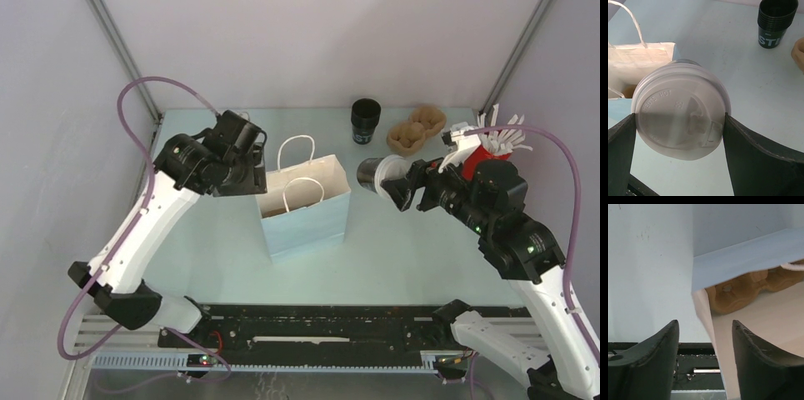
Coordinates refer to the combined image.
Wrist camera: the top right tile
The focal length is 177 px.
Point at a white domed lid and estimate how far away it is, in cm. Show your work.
Location: (681, 112)
Edges: (663, 155), (697, 63)
Size in pixels = √((697 − 663)² + (155 − 63)²) = 98 px
Real size ≈ 8.3 cm
Distance from the camera = focal length × real size ÷ size in pixels = 177 × 8.3 ÷ 98 = 15.0 cm
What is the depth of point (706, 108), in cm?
13.7
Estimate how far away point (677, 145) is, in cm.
14.9
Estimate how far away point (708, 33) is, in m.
0.65
